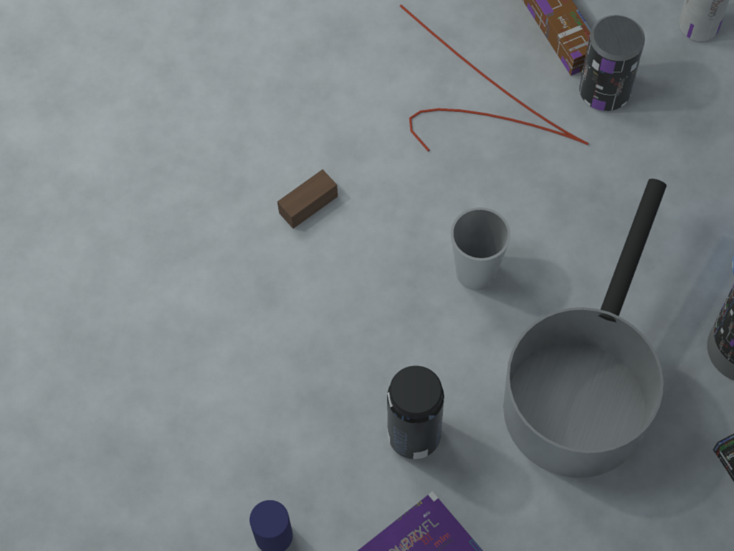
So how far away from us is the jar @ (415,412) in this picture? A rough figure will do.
1.5 metres.
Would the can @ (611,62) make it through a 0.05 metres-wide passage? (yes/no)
No.
